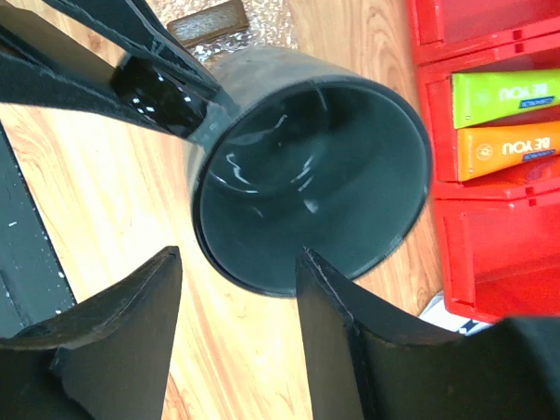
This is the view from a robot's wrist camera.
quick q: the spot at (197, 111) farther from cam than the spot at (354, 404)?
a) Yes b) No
a
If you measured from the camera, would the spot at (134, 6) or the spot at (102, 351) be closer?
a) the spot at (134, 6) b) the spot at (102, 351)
b
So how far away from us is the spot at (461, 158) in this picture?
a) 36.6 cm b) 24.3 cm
a
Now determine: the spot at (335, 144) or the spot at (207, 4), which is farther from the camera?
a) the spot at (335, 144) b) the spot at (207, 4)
b
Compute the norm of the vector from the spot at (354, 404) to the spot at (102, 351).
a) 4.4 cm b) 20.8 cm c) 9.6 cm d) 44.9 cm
a
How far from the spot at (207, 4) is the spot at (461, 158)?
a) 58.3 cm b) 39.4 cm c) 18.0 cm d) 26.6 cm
d
